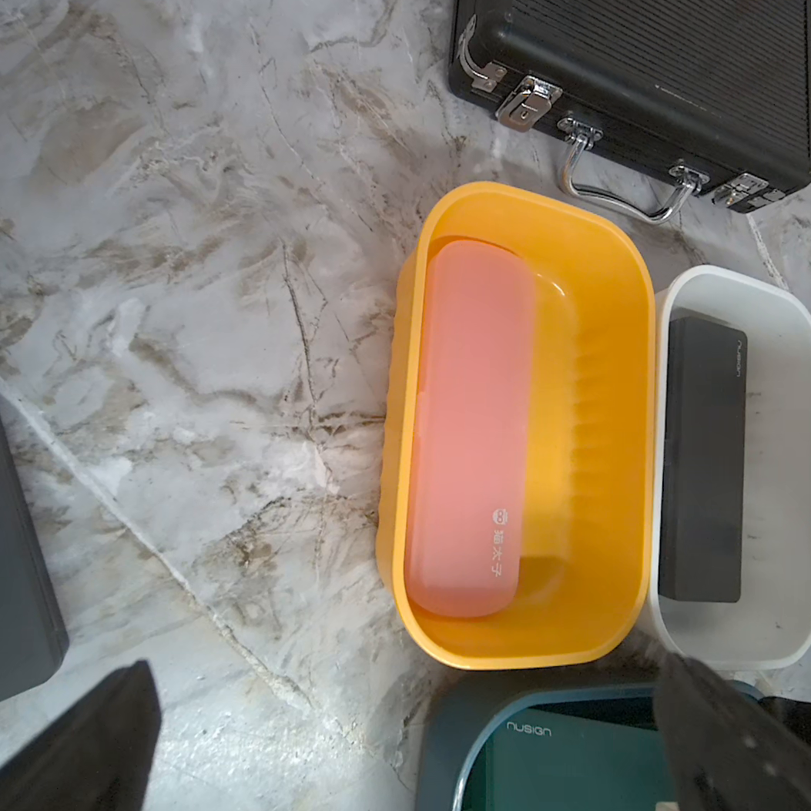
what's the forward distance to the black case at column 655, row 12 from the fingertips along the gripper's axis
Around 359 millimeters forward.

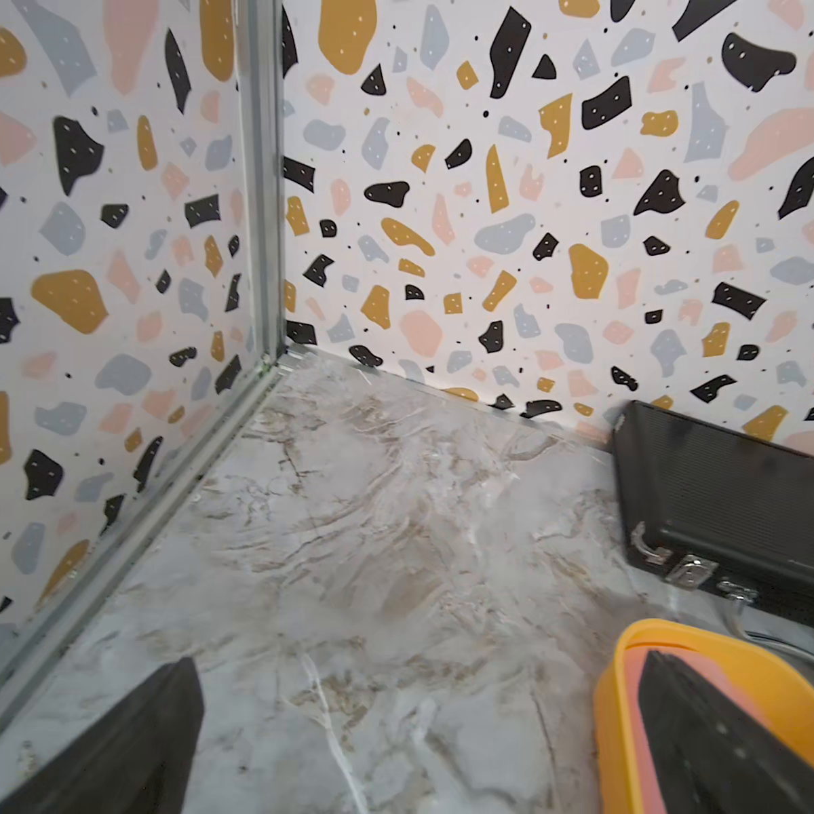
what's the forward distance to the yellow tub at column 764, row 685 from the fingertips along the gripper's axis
Around 167 millimeters forward.

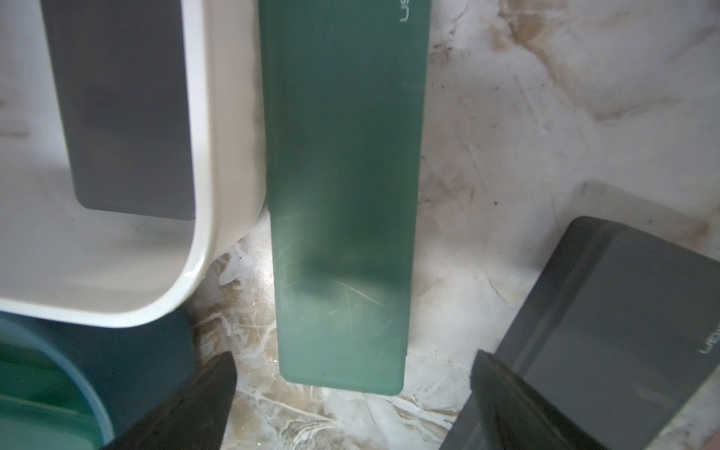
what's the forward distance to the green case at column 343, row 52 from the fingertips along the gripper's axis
Around 55 millimeters forward.

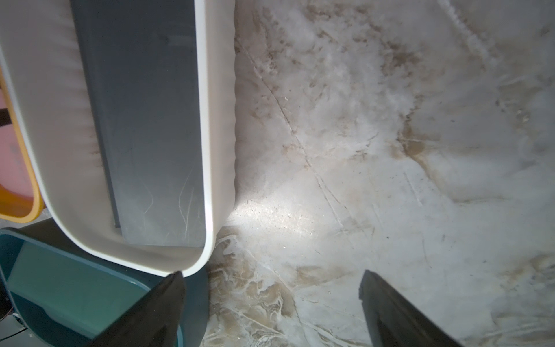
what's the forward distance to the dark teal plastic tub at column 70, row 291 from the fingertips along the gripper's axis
Around 65 millimeters forward.

